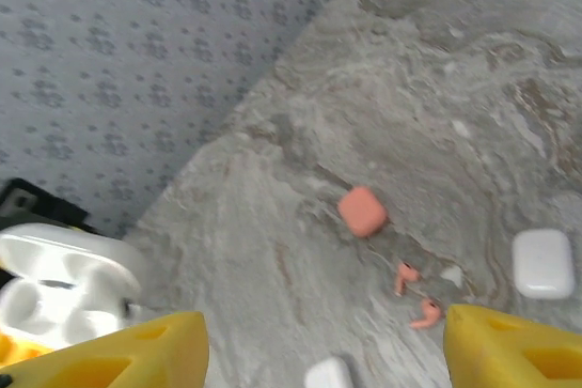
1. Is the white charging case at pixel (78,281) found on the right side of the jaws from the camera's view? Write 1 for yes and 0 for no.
0
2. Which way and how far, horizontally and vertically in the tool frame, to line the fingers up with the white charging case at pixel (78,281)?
84 millimetres left, 23 millimetres down
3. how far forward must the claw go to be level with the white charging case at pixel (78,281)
~42 millimetres
